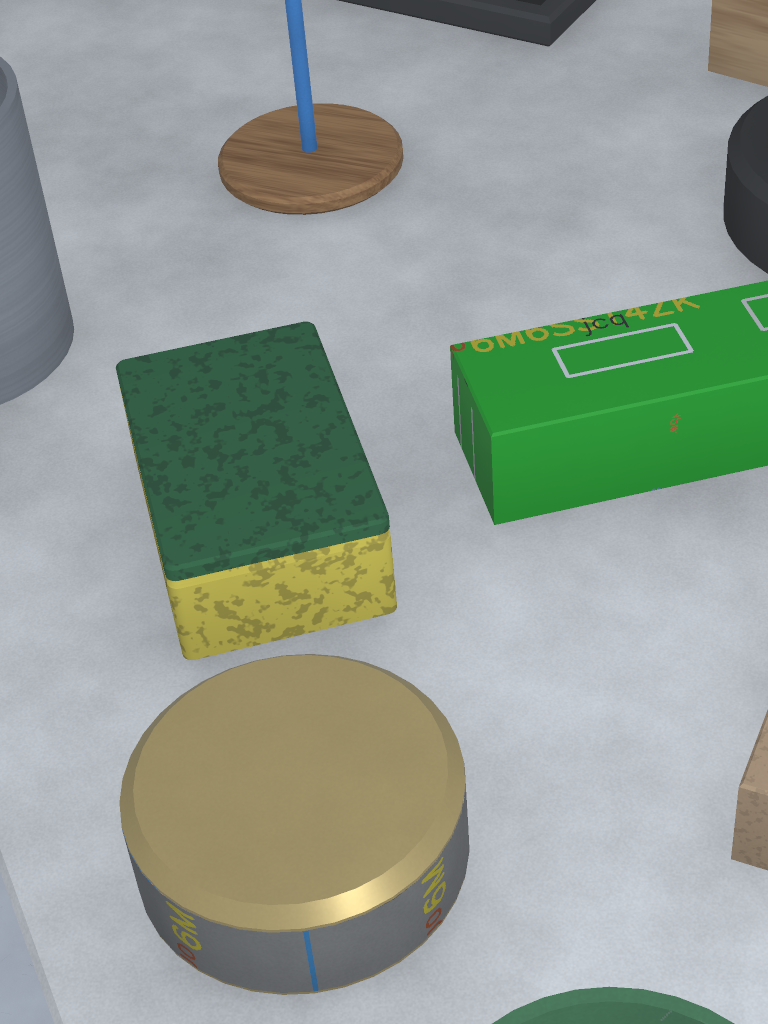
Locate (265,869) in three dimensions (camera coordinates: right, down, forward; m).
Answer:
(-0.027, 0.083, 0.410)

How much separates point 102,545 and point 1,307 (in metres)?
0.093

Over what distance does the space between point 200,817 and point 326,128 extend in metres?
0.361

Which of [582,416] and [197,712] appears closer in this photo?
[197,712]

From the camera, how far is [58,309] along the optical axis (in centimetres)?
60.8

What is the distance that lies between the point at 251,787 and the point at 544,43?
432mm

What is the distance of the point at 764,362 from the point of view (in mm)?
531

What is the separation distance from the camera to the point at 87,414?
1.948 ft

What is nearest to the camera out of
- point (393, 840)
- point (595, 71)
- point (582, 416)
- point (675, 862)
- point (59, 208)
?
point (393, 840)

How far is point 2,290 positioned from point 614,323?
199mm

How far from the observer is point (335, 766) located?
1.414 feet

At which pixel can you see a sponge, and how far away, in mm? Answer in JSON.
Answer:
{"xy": [256, 490], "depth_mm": 501}

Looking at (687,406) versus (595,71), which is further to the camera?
(595,71)

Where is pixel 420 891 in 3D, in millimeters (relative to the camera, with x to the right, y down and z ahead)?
(9, 89, 414)

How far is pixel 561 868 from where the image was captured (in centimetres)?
44.7

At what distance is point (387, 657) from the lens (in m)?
0.504

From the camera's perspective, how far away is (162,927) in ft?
1.405

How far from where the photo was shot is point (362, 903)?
40.4cm
